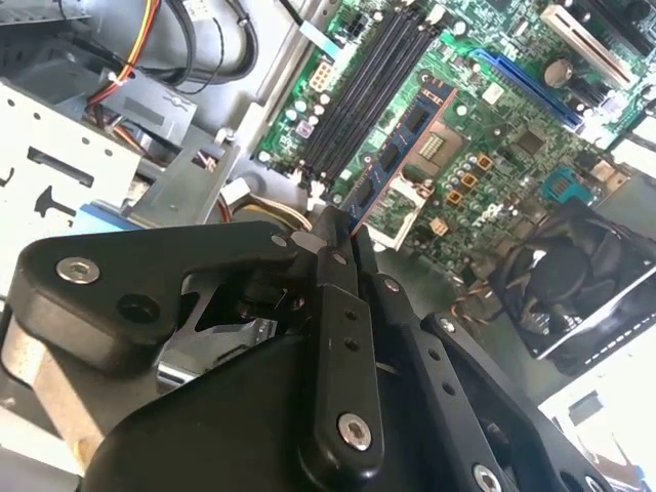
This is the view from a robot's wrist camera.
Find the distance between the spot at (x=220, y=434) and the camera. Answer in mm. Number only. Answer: 60
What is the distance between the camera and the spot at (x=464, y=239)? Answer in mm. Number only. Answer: 379
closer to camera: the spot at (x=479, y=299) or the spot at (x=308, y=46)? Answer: spot at (x=308, y=46)
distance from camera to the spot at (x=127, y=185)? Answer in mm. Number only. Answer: 189
